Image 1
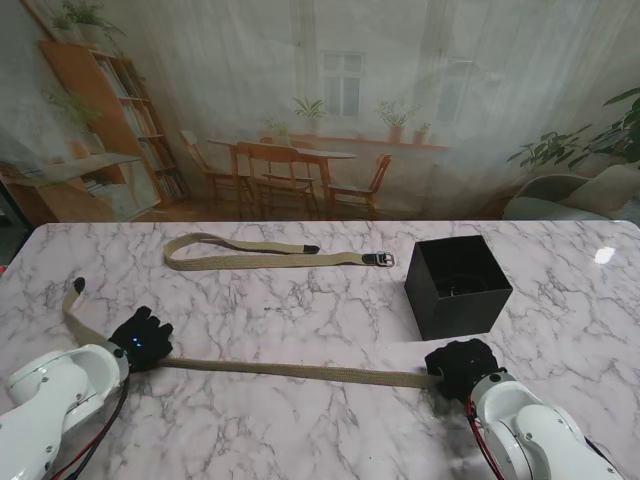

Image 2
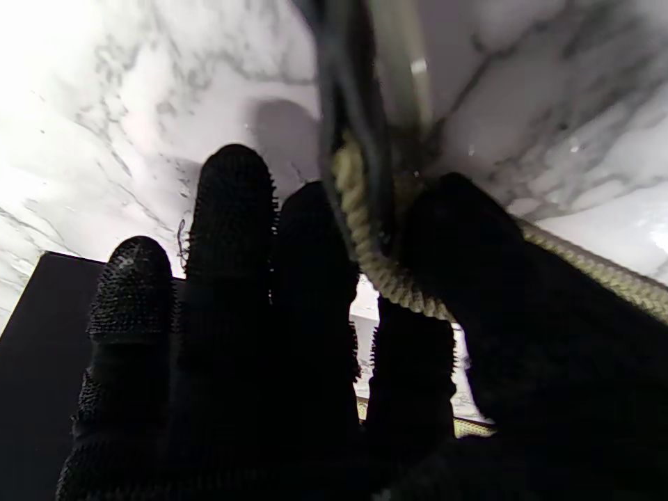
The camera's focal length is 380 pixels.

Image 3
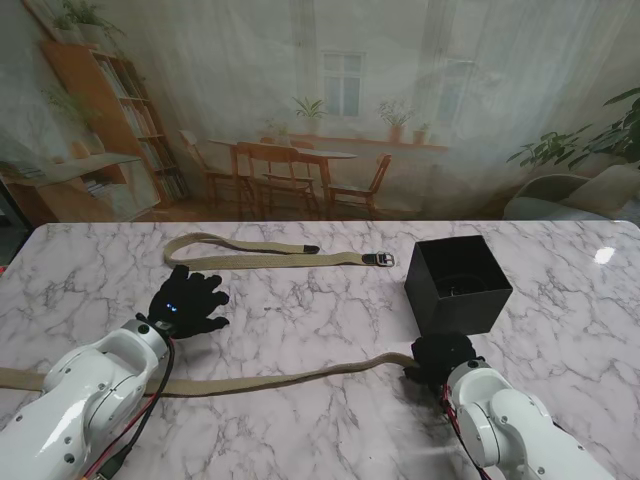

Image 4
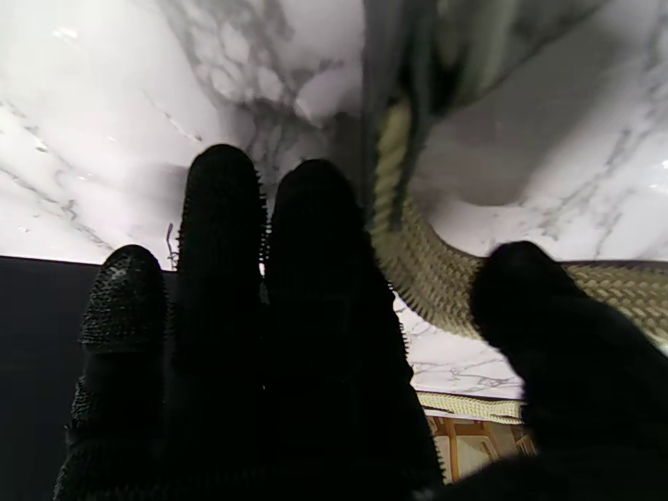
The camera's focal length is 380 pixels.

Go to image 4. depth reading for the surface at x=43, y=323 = 14cm
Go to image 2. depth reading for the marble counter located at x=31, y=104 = 9cm
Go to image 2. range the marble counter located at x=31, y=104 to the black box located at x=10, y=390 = 12cm
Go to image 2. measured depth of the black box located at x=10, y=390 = 14cm
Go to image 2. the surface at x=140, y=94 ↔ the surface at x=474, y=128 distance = 8cm
